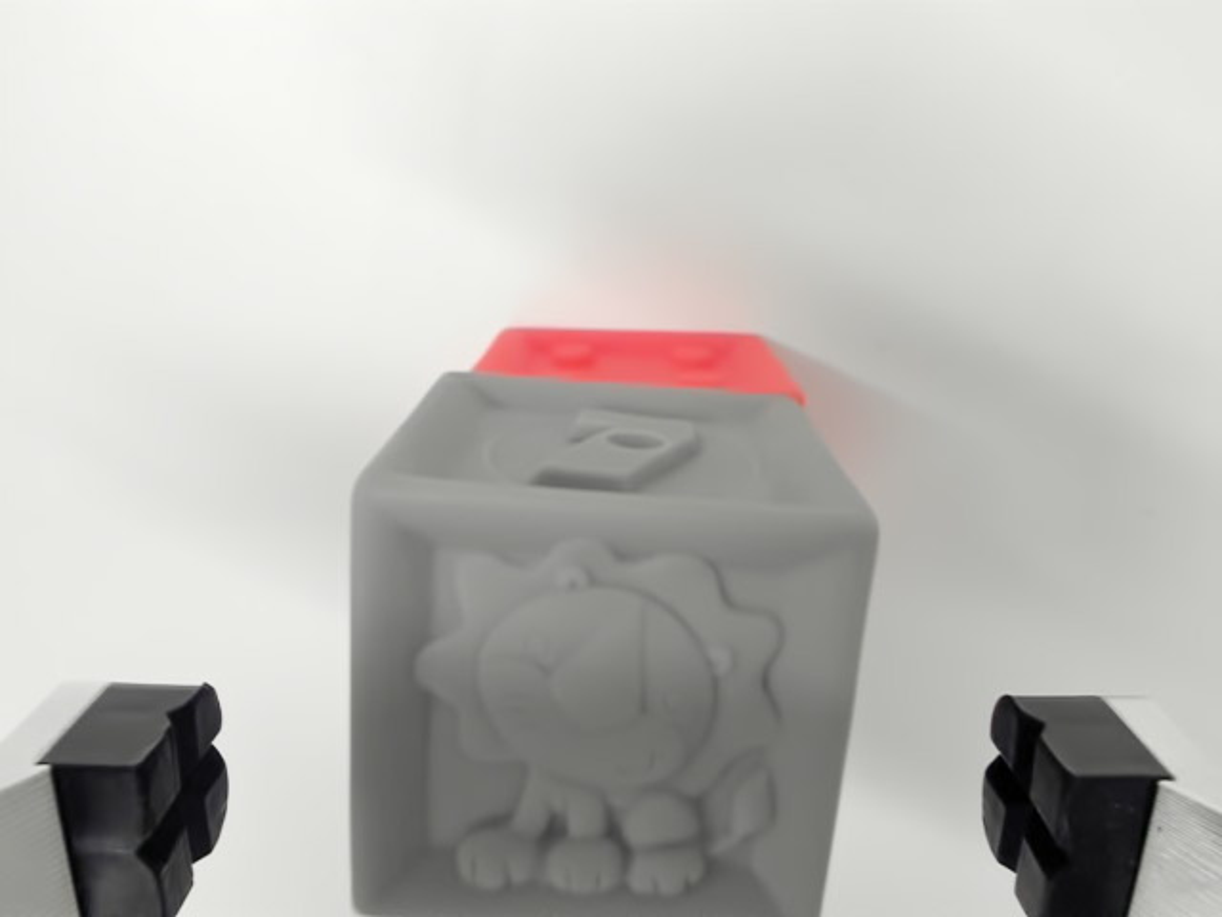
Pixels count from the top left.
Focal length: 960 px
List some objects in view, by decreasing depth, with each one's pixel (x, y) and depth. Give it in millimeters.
red block: [741, 363]; 178 mm
gray lion block: [606, 639]; 103 mm

